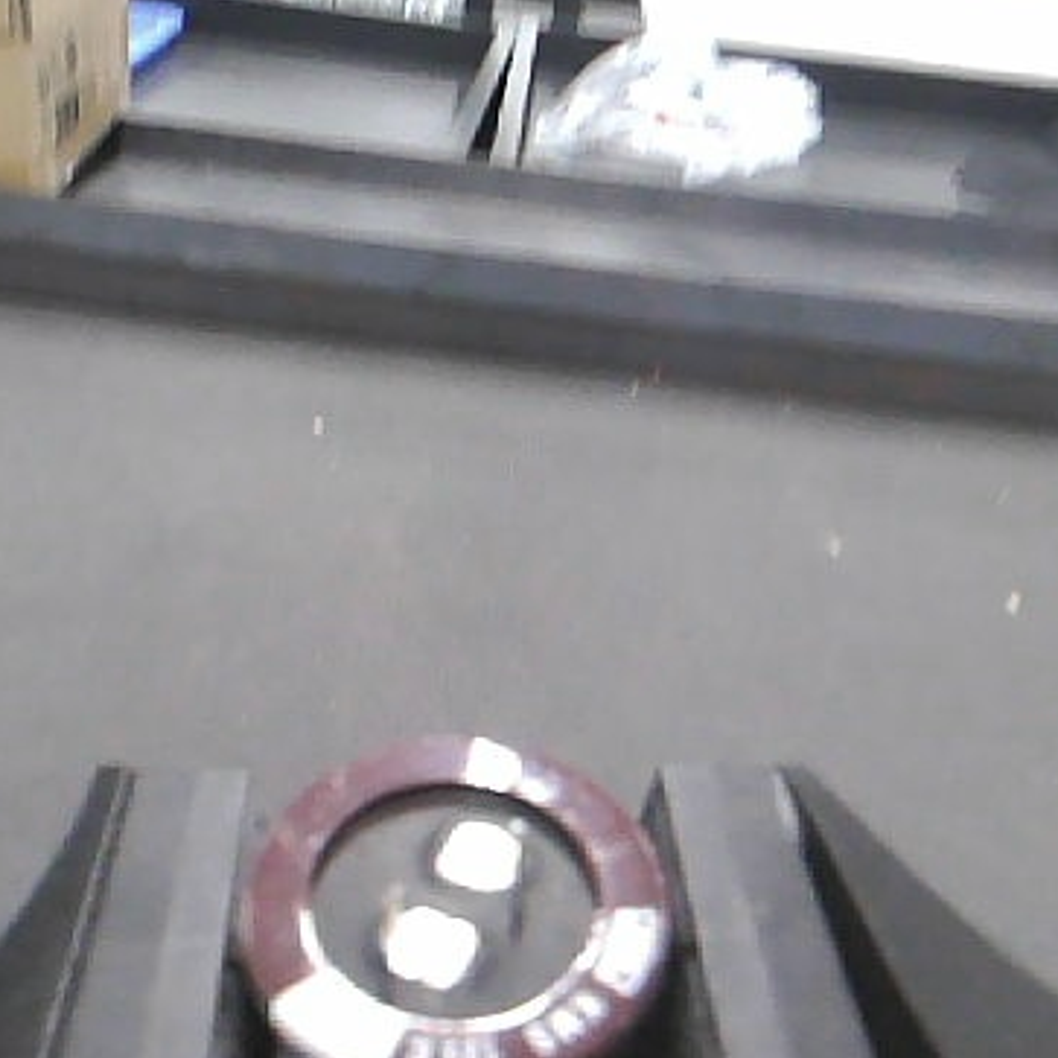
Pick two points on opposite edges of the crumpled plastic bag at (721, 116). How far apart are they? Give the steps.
True size ≈ 29.0 cm
Endpoints: (561, 93), (820, 131)
Apparent size = √((820 - 561)² + (131 - 93)²) = 262 px
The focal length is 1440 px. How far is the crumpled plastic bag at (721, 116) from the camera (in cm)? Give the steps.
Depth = focal length · true size / apparent size = 1440 · 29.0 / 262 = 159.4 cm
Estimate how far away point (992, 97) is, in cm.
176.7
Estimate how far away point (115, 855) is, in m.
0.099
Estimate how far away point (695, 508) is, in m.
0.817
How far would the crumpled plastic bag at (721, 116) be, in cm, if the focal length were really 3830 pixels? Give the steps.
Depth = focal length · true size / apparent size = 3830 · 29.0 / 262 = 423.9 cm
